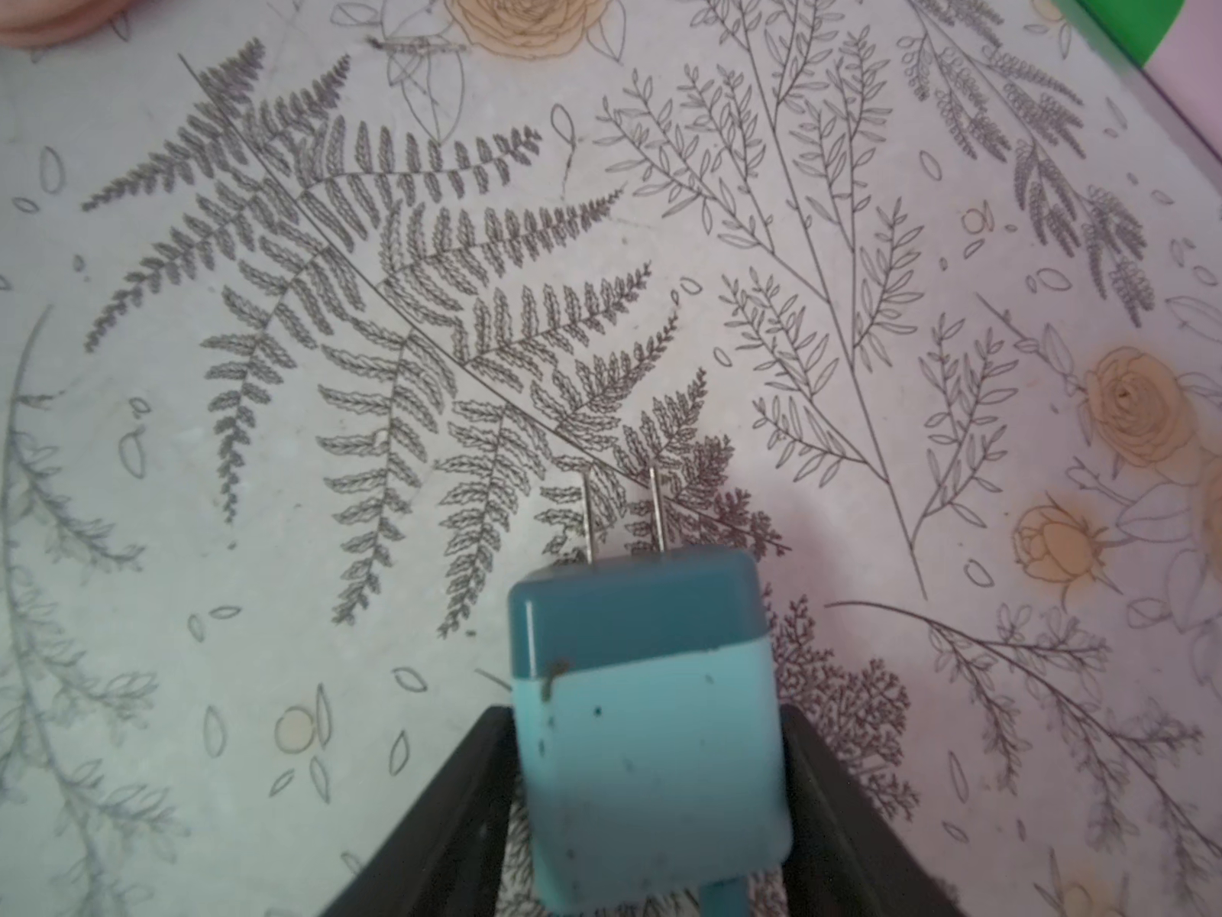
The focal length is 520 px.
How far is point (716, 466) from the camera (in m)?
0.111
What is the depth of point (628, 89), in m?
0.123
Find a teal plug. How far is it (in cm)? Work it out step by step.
Position in the image: (643, 651)
Endpoints: (519, 748), (779, 722)
Size in the image = √((779 - 519)² + (748 - 722)²) = 261 px
True size ≈ 4.0 cm
Depth = focal length × true size / size in the image = 520 × 4.0 / 261 = 8.0 cm
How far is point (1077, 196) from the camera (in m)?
0.131
